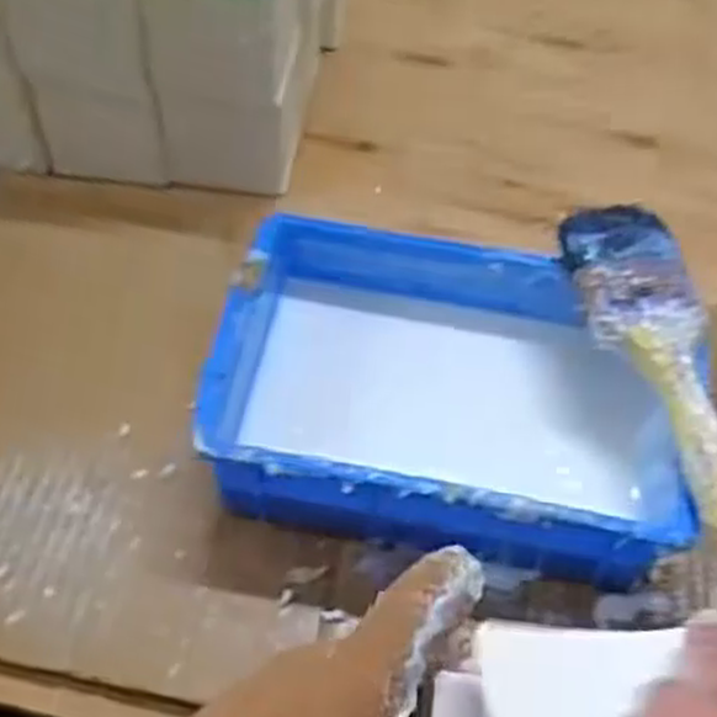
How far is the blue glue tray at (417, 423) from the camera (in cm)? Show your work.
Opposite edges: (194, 407), (695, 508)
Actual size ≈ 22.9 cm
Size in the image = √((695 - 194)² + (508 - 407)²) = 511 px
Focal length ≈ 960 px
Depth = focal length × actual size / size in the image = 960 × 22.9 / 511 = 43.0 cm
